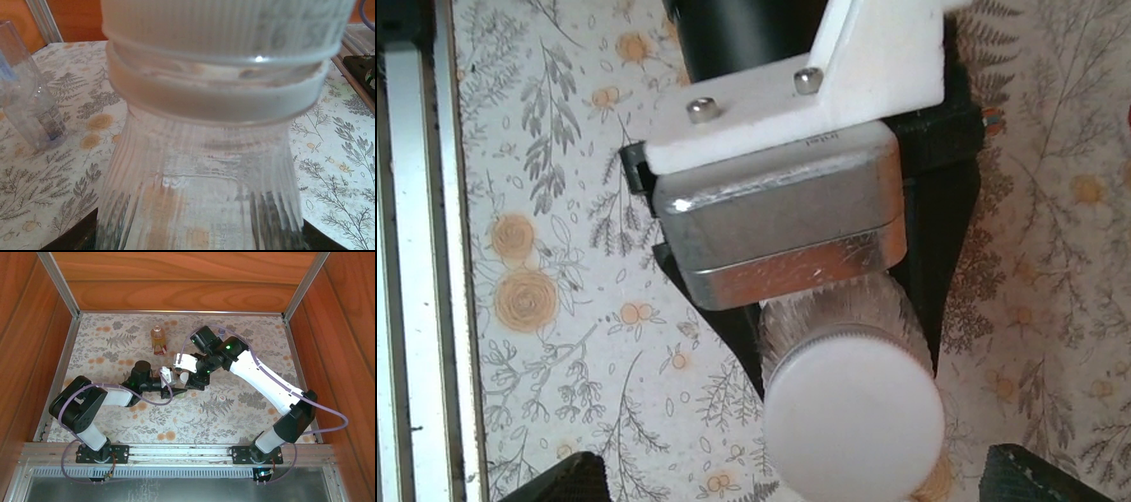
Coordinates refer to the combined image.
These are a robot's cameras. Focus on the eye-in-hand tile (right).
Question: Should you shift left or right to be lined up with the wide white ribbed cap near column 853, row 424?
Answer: right

